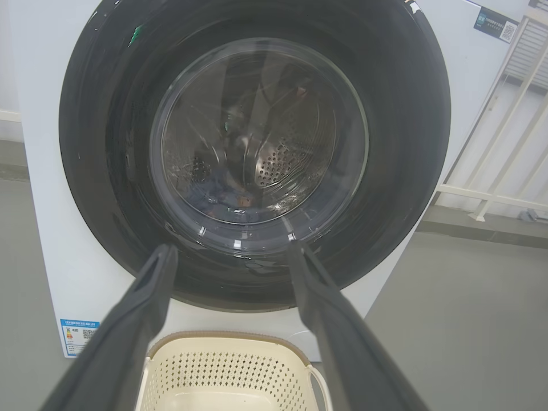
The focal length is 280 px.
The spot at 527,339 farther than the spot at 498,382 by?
Approximately 16.9 cm.

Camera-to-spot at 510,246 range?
Roughly 146.6 cm from the viewpoint.

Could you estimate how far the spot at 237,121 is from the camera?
About 35.5 cm from the camera.

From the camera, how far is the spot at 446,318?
88.0 cm, roughly.

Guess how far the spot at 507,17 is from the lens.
Somewhere near 34.3 cm.

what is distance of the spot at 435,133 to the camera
Around 34.5 cm.

